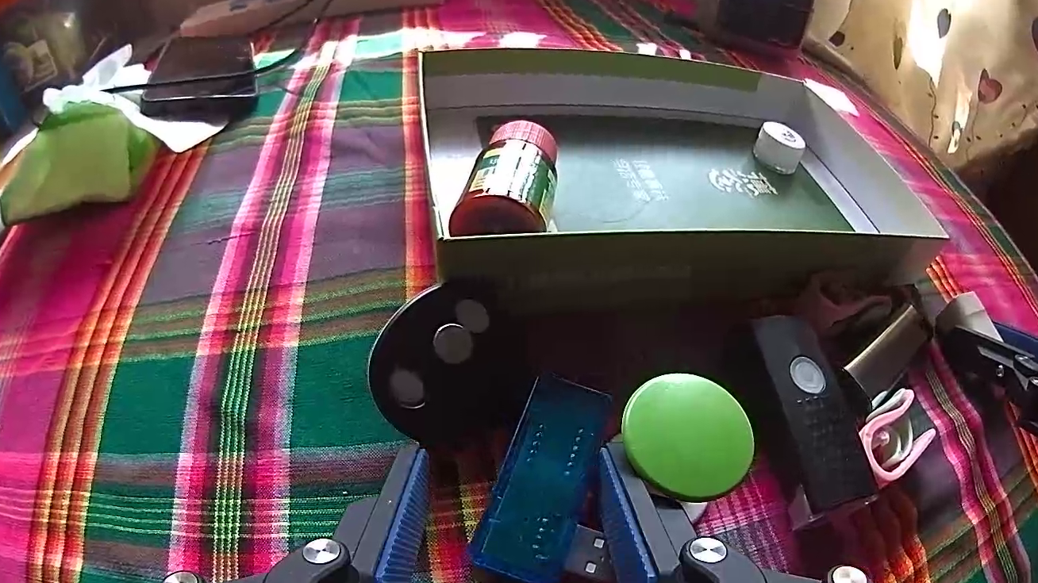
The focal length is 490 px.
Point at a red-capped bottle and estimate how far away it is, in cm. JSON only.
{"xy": [511, 182], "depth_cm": 14.9}
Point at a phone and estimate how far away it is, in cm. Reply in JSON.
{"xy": [201, 67], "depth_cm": 24.5}
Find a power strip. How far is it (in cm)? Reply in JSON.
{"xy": [321, 3], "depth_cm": 34.4}
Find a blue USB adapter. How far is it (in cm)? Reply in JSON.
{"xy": [543, 483], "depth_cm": 11.2}
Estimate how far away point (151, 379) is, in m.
0.14
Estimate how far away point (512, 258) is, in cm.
13.4
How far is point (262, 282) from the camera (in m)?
0.16
